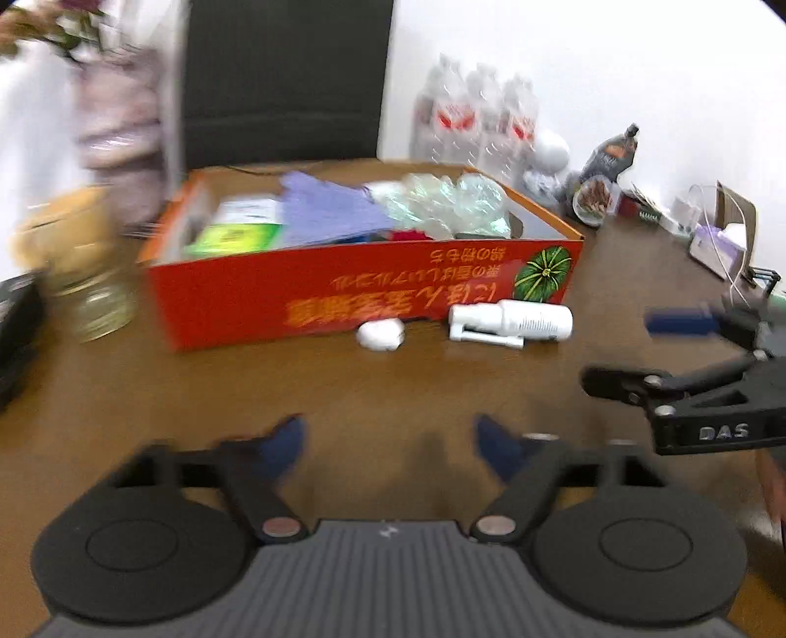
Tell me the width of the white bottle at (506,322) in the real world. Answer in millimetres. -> 34
